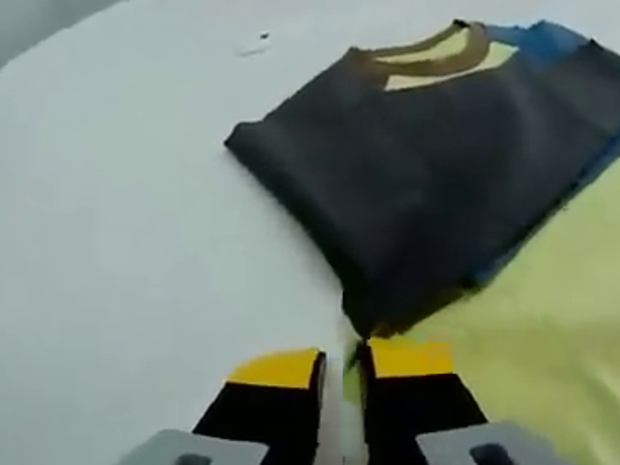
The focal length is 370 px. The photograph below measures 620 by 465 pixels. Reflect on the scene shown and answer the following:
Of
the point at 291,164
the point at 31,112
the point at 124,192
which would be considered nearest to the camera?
the point at 291,164

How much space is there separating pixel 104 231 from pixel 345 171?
137 mm

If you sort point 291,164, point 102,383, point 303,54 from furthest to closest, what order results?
1. point 303,54
2. point 291,164
3. point 102,383

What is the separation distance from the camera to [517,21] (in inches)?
11.30

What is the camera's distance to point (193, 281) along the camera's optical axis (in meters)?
0.157

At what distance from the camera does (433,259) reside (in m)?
0.136

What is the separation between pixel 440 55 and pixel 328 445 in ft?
0.859

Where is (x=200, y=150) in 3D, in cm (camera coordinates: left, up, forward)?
(6.8, 4.9, 21.4)

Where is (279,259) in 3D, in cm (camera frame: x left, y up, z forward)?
(1.3, -1.2, 15.8)

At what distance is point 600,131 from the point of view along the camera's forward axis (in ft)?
0.554

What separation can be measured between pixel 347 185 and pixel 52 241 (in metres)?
0.178

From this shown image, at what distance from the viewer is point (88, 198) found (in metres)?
0.203

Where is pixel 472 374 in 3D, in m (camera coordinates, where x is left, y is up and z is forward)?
(-0.056, -0.052, 0.113)

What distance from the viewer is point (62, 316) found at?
0.151 meters

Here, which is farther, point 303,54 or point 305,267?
point 303,54

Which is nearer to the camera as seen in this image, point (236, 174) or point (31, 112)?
point (236, 174)

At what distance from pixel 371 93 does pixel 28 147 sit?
1.031 ft

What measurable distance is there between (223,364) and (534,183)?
0.528ft

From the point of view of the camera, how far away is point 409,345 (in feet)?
0.342

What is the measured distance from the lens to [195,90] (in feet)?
0.871

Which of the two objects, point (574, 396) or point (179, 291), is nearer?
point (574, 396)

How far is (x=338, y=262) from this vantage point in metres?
0.142

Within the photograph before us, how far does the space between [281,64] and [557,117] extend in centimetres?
21.1
